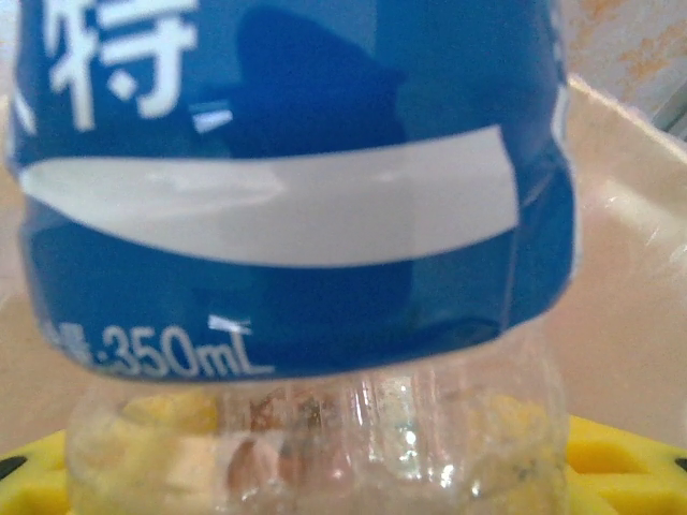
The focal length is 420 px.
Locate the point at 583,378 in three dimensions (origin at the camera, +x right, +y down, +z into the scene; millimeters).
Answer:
(95, 50, 169)

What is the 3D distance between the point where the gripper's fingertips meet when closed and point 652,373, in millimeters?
113

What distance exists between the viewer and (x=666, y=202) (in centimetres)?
11.5

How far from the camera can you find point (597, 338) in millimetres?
158

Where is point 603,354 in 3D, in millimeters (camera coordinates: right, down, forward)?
(96, 38, 157)

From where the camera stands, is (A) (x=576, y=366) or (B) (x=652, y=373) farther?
(A) (x=576, y=366)

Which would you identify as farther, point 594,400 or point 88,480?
point 594,400

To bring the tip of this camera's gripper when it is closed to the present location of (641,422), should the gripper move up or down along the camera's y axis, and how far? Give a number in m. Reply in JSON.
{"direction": "down", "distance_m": 0.025}

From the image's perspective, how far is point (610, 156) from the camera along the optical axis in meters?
0.124

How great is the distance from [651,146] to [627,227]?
2.4cm

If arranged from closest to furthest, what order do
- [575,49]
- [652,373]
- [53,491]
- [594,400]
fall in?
[53,491] < [652,373] < [594,400] < [575,49]

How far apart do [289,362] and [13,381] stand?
0.421ft

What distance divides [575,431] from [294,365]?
53mm

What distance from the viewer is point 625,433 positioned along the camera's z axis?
0.071m

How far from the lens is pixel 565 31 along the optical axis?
30.7cm

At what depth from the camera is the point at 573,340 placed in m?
0.169

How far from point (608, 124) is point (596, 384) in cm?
10.0

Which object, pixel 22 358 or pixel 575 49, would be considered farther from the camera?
pixel 575 49

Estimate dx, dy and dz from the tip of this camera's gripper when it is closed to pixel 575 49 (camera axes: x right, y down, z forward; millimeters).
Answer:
(177, -194, 230)

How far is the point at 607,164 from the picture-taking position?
0.124 m

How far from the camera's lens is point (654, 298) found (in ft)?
0.431

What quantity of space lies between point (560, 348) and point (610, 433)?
0.375 ft

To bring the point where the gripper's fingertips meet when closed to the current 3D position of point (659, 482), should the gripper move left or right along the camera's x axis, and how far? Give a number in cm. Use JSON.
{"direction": "right", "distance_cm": 4.3}

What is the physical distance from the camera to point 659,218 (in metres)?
0.118

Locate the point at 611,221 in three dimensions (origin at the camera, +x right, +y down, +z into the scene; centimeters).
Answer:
(8.2, -1.0, 13.0)

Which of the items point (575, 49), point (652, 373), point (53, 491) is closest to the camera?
point (53, 491)

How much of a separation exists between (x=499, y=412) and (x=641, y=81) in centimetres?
40.3
